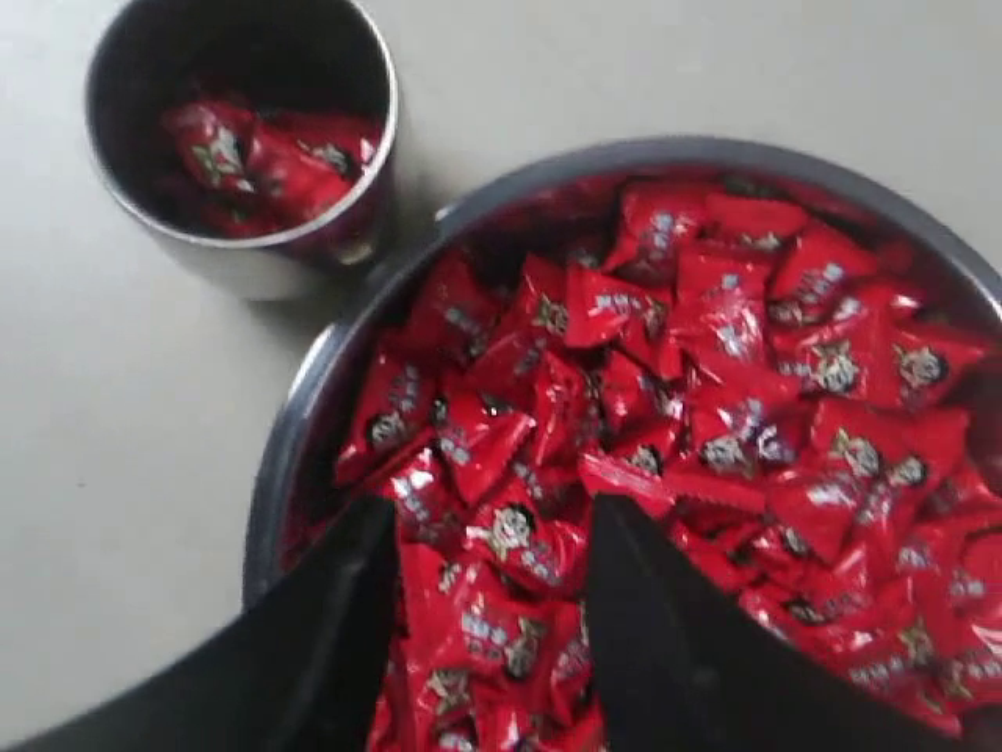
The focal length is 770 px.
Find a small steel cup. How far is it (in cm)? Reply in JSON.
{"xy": [310, 55], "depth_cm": 19.7}
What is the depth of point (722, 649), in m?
0.07
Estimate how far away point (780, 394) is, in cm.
21.5
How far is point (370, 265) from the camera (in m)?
0.21
